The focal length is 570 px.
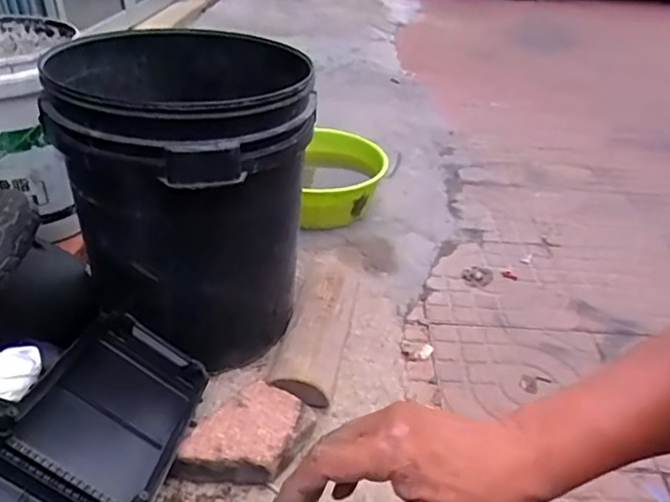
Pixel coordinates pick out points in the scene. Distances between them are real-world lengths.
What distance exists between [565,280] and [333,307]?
0.574m

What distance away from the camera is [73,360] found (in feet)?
2.329

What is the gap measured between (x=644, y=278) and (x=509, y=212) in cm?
34.5

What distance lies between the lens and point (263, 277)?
30.95 inches

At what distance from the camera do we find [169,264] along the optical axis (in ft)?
2.414

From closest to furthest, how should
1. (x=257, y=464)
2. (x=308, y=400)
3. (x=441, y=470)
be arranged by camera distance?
(x=441, y=470)
(x=257, y=464)
(x=308, y=400)

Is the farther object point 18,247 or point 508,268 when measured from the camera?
point 508,268

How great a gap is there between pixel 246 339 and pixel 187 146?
1.103ft

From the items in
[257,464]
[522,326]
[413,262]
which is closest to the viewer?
[257,464]

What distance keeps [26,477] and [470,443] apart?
1.559 ft

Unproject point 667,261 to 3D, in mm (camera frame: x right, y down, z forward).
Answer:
(755, 23, 1288)

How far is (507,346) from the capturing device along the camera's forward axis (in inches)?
40.01

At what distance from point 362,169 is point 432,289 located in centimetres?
41.1

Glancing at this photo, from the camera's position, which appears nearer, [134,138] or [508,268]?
[134,138]

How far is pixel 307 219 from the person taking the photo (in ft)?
4.016

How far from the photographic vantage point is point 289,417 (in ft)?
2.425

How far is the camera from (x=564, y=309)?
3.682ft

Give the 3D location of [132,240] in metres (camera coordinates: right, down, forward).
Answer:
(-0.255, -0.014, 0.714)

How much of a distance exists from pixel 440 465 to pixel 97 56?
76.0 centimetres

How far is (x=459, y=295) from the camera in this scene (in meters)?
1.138

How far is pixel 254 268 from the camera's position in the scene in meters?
0.765

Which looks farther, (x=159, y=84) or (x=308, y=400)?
(x=159, y=84)

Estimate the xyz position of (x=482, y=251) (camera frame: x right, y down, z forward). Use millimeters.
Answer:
(337, 0, 1295)
